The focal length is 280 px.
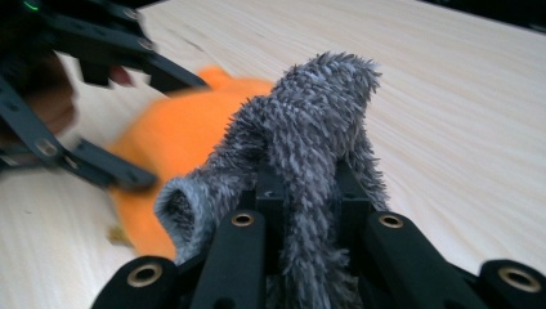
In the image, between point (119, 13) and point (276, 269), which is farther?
point (119, 13)

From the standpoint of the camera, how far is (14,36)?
13.6cm

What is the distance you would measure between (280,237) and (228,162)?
32 mm

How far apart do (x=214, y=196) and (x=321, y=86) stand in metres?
0.046

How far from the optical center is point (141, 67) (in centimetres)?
16.4

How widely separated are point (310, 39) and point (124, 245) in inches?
12.71

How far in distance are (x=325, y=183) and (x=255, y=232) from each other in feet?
0.081

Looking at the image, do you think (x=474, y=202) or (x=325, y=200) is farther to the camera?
(x=474, y=202)

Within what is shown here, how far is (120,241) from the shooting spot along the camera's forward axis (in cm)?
19.3

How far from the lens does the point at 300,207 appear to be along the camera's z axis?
74 millimetres

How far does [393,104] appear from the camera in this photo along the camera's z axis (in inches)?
10.93

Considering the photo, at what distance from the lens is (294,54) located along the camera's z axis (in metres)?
0.348

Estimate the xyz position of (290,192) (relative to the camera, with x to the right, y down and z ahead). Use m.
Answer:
(0.005, 0.010, 0.077)

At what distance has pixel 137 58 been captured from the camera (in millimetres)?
160

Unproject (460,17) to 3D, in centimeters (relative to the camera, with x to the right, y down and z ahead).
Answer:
(27.1, -19.9, 39.9)

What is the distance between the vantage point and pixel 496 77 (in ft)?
0.986

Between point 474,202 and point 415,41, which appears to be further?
point 415,41
